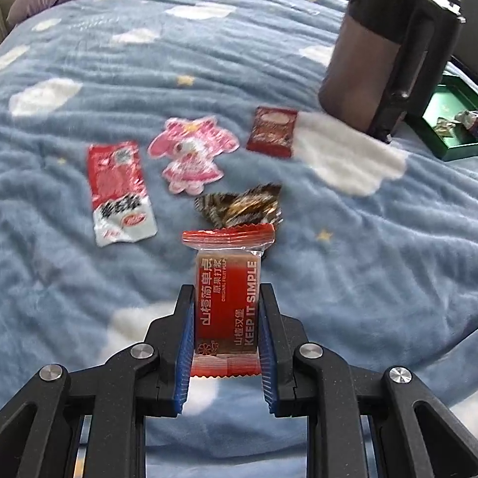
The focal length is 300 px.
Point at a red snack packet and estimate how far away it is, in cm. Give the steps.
Pixel: (272, 129)
Opposite edges: (252, 128), (293, 134)
Size in pixels = sqrt((293 - 252)**2 + (134 - 128)**2) = 41 px
True size ~ 5.2 cm
Depth = focal length * true size / size in pixels = 300 * 5.2 / 41 = 38.0 cm
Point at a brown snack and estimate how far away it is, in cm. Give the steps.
Pixel: (255, 205)
Opposite edges: (195, 207), (279, 205)
Size in pixels = sqrt((279 - 195)**2 + (207 - 205)**2) = 84 px
True size ~ 8.3 cm
Depth = focal length * true size / size in pixels = 300 * 8.3 / 84 = 29.6 cm
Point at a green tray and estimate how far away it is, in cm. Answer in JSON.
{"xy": [455, 96], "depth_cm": 49.8}
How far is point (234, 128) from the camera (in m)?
0.373
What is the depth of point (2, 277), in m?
0.261
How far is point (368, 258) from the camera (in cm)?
28.1
